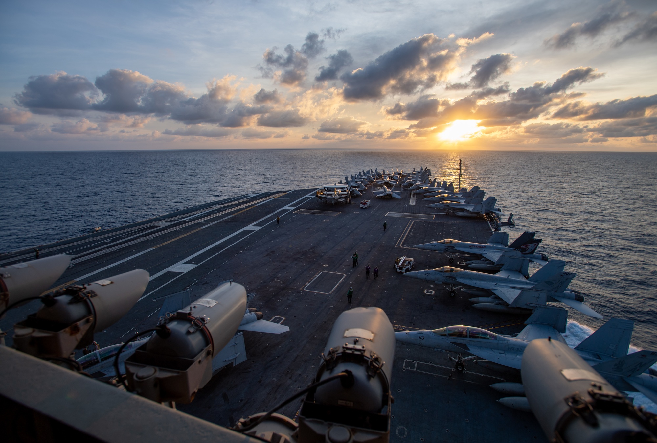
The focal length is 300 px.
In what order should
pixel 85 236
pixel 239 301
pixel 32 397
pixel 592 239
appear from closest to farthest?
pixel 32 397
pixel 239 301
pixel 85 236
pixel 592 239

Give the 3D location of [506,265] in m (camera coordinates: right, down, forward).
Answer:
(18.63, 4.55, 31.47)

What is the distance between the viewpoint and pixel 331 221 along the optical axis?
55781mm

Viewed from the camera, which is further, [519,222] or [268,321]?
[519,222]

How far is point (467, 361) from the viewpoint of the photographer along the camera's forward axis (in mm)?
20922

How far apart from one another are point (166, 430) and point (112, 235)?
54761 mm

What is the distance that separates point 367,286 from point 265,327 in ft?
42.2

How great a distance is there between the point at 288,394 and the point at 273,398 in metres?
0.93

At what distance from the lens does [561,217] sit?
73.2 metres

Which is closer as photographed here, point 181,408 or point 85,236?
point 181,408

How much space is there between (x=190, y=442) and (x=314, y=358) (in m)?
19.3

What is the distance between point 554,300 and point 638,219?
68912mm

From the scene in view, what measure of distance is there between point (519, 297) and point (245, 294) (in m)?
25.0

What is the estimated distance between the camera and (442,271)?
1182 inches

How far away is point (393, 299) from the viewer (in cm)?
2856

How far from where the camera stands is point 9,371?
327cm

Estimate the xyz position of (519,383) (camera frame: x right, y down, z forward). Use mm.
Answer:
(11761, 9944, 18500)

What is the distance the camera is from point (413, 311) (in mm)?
26703

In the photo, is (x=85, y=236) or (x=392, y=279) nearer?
(x=392, y=279)

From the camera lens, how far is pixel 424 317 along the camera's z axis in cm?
2566

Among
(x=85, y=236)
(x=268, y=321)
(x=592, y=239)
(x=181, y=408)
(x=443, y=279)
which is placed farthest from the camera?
(x=592, y=239)

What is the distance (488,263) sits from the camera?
3509 cm

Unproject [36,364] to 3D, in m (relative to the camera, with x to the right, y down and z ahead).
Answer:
(-3.29, 1.61, 3.39)
